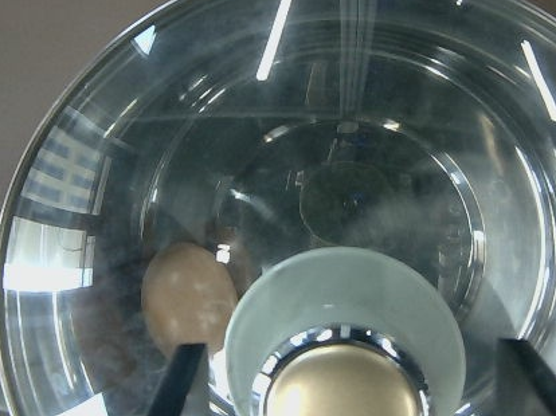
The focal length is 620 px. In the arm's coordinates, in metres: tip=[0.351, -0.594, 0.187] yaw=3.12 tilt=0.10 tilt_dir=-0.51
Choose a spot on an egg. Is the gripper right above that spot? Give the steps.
Egg: pixel (187, 289)
Going straight down, the gripper lands at: (349, 367)
Gap right in the image ≈ -0.071 m
Gap up in the image ≈ -0.009 m (measured in the arm's xy plane; from this camera angle, the point appears above the landing spot)
Image right, in the arm's axes = (cos(yaw), sin(yaw)) = (cos(3.12), sin(3.12)) = (-1.000, 0.022)
Image up, in the arm's axes = (-sin(yaw), cos(yaw)) = (-0.022, -1.000)
Move = gap right × image right + gap up × image up = -0.071 × (-1.000, 0.022) + (-0.009) × (-0.022, -1.000) = (0.071, 0.007) m
Goal = tip + move = (0.351, -0.594) + (0.071, 0.007) = (0.422, -0.587) m
Distance to move = √(0.071² + 0.007²) = 0.071 m
Lined up (within 0.02 m)? 0.071 ≥ 0.02, so no
